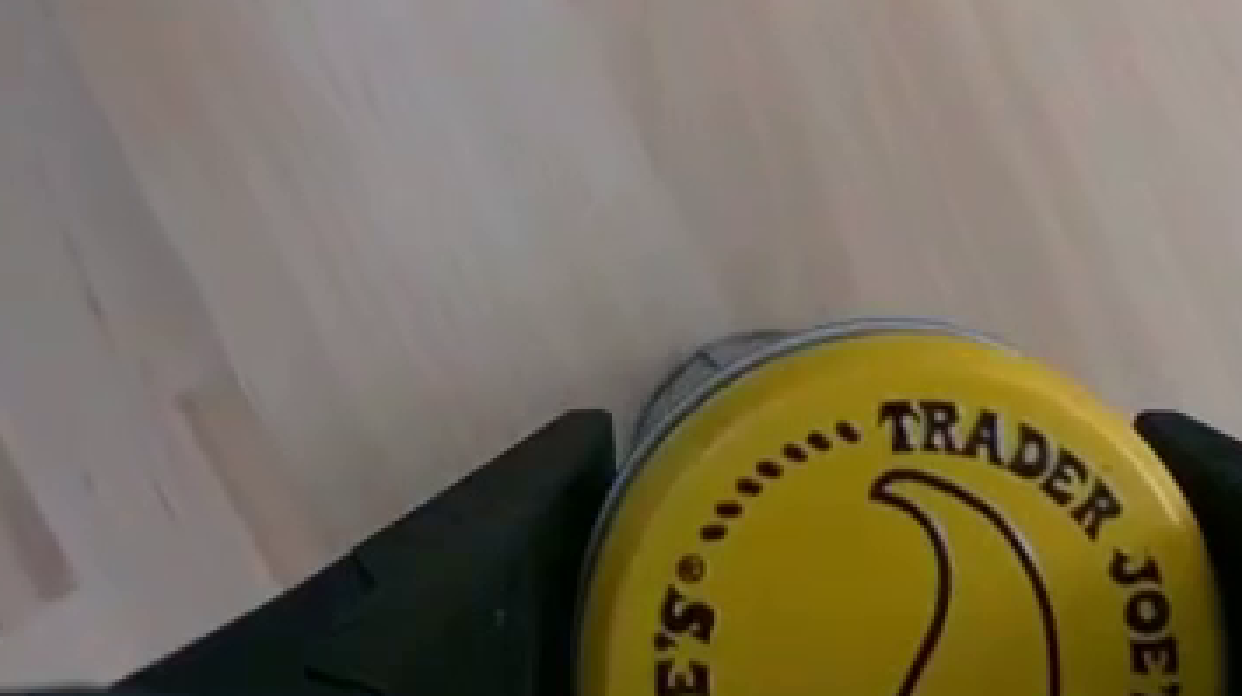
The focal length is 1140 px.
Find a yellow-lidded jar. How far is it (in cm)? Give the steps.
Pixel: (904, 610)
Edge pixels: (586, 605), (1212, 605)
Apparent size = 1212 − 586 = 626 px
Actual size ≈ 4.5 cm
Distance = focal length × actual size / apparent size = 1140 × 4.5 / 626 = 8.2 cm
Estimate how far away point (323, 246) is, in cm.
18.6
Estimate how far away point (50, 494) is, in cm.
30.9
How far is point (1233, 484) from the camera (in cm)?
8.7
